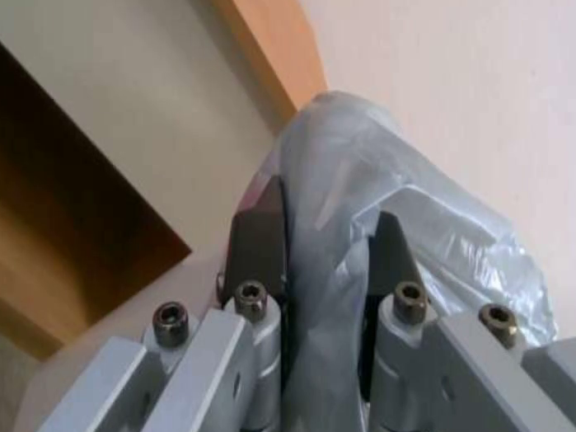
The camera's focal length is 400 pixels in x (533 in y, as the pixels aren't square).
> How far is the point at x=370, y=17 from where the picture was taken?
0.675 m.
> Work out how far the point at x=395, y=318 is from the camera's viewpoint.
0.099 m.
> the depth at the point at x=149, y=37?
0.295 m.
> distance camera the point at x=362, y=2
0.660 m.
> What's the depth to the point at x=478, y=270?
0.128 m.
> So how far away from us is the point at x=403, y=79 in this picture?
0.743 m.
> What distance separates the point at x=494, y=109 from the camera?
0.799 m.
